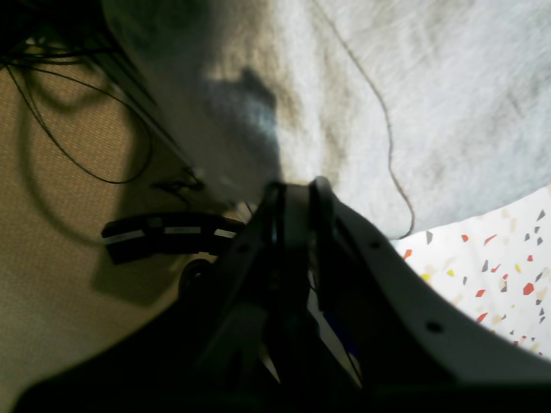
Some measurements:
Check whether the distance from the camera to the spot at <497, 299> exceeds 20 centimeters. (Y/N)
Y.

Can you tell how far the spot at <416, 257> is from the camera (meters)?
About 0.206 meters.

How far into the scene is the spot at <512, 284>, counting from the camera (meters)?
About 0.248 meters.

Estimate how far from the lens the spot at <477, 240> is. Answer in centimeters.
About 22.0 centimeters.

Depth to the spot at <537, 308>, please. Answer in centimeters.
About 27.1 centimeters.

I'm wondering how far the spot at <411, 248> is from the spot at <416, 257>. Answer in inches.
About 0.4 inches.

